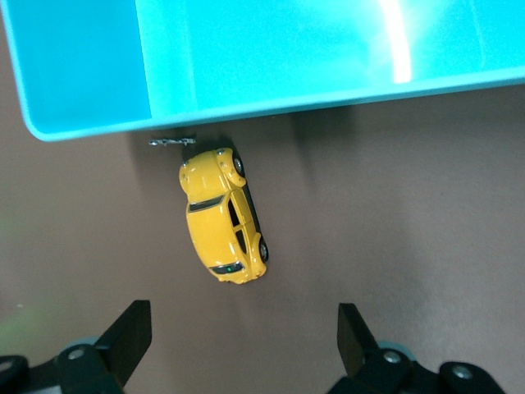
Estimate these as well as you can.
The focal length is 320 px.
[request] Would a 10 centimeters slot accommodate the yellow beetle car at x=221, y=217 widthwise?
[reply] yep
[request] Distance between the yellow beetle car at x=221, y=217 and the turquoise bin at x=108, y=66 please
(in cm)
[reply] approximately 13.0 centimeters
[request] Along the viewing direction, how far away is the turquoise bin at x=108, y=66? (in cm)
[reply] approximately 21.8 centimeters
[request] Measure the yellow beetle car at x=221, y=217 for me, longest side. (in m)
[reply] approximately 0.104 meters
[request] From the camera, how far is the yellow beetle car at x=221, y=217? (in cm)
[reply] approximately 22.7 centimeters
